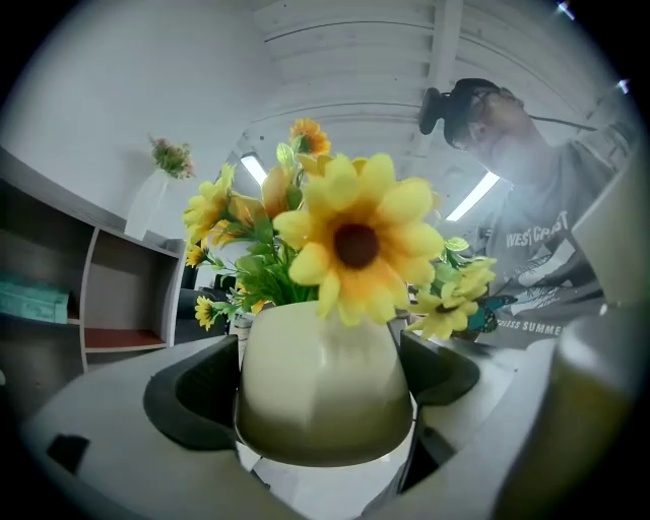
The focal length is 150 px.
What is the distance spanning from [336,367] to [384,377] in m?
0.023

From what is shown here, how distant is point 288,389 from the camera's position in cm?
4.9

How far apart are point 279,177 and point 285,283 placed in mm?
64

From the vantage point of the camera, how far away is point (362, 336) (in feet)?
0.206

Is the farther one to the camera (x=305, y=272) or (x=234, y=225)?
(x=234, y=225)

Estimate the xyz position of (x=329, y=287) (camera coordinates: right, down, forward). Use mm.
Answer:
(2, 10, 51)

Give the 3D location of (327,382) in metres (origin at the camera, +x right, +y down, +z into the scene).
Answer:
(0.001, 0.047, 0.049)

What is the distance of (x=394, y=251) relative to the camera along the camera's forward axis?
0.053 meters

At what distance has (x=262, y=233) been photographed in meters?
0.087

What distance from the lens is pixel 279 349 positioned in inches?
2.31

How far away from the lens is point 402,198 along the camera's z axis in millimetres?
47

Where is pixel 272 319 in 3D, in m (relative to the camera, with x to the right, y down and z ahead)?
(-0.025, 0.029, 0.069)

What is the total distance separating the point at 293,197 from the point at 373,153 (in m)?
1.900

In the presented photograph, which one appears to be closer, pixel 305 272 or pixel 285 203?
pixel 305 272

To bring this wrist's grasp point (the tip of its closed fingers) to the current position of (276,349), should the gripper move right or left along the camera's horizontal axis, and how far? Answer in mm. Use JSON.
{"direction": "left", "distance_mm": 29}

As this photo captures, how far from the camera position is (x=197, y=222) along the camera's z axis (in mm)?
73

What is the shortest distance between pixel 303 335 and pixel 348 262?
3.6cm

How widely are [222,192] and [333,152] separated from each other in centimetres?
189.8

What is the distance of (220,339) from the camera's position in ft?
0.219

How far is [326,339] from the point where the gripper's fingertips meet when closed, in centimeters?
5.6

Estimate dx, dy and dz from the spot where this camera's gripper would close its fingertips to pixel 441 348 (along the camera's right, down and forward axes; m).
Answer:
(0.045, -0.012, -0.055)

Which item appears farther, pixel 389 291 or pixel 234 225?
pixel 234 225

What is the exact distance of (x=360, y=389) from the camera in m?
0.049
